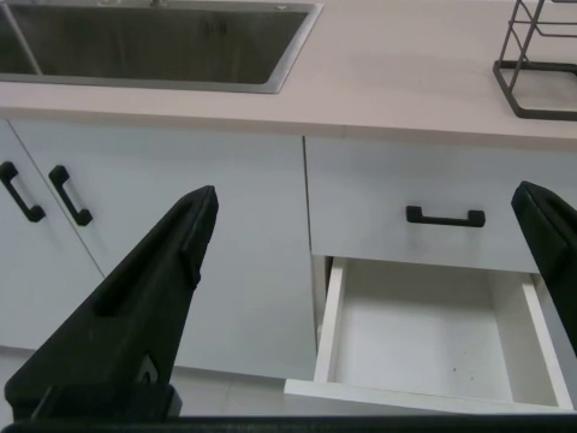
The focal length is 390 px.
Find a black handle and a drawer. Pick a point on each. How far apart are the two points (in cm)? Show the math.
Black handle: at (6, 172), depth ~ 53.5 cm
Drawer: at (435, 344), depth ~ 67.5 cm
Gap across the image ~ 68.1 cm
Depth gap = 67.5 - 53.5 = 14.0 cm
Straight-line distance = sqrt(gap across the image**2 + depth gap**2) = sqrt(68.1**2 + 14.0**2) = 69.5 cm
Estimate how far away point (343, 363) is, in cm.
65.0
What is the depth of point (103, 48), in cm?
84.6
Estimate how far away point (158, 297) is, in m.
0.086
